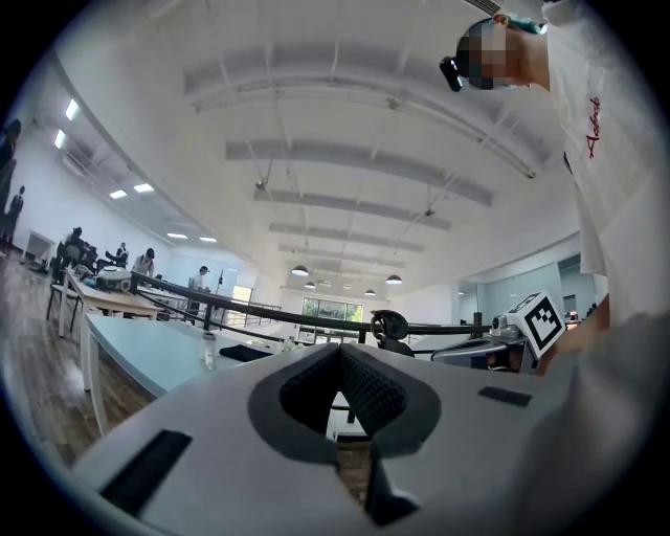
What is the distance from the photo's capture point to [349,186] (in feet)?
11.085

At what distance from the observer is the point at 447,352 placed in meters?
0.183

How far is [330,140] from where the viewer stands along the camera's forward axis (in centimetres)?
224.7

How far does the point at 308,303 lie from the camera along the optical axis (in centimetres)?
643.7

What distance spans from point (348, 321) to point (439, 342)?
227.0 centimetres

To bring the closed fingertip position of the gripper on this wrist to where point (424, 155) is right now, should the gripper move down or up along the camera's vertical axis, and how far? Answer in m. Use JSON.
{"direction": "up", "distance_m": 1.933}

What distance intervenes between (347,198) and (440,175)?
2.175 m

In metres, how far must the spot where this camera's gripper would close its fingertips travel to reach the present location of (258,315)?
1.375

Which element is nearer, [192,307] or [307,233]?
[192,307]

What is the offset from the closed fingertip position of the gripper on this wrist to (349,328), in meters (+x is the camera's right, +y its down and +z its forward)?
(0.095, 0.486, 1.163)

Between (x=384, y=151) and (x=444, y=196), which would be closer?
(x=384, y=151)

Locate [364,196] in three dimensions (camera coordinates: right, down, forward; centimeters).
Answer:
(67.9, -166.2, 362.5)

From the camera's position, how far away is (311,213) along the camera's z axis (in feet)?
14.606

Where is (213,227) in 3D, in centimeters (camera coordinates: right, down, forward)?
(-248.0, -73.8, 264.1)

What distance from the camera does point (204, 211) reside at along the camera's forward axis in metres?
2.314

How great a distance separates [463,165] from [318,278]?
6087 mm

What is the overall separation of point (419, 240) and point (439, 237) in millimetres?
670

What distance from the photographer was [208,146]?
6.240 feet

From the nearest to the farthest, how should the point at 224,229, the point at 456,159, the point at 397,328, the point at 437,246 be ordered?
1. the point at 397,328
2. the point at 456,159
3. the point at 224,229
4. the point at 437,246

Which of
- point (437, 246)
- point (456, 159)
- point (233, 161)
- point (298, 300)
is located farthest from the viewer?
point (298, 300)

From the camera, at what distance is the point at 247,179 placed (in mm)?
3147

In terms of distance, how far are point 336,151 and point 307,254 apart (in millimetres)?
4507

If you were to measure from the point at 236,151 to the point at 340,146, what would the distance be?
2052mm

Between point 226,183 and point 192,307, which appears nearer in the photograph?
point 226,183

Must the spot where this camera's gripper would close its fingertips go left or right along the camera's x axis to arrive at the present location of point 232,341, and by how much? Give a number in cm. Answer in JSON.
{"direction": "left", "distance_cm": 71.8}

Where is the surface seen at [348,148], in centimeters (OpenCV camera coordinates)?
(19.3, -201.3, 235.7)

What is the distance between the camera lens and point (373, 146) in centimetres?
224.0
